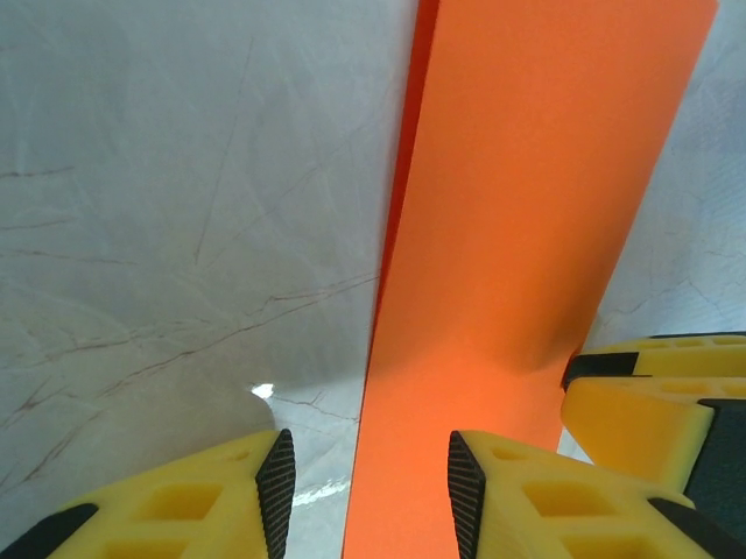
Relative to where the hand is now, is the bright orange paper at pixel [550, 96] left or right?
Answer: Right
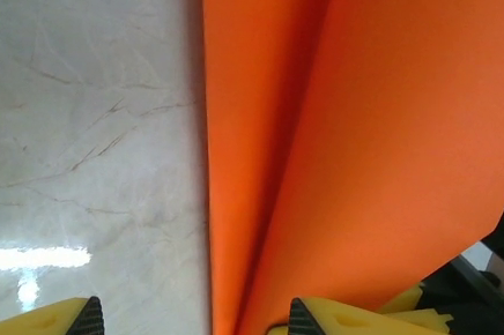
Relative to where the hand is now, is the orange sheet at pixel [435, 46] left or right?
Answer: Right
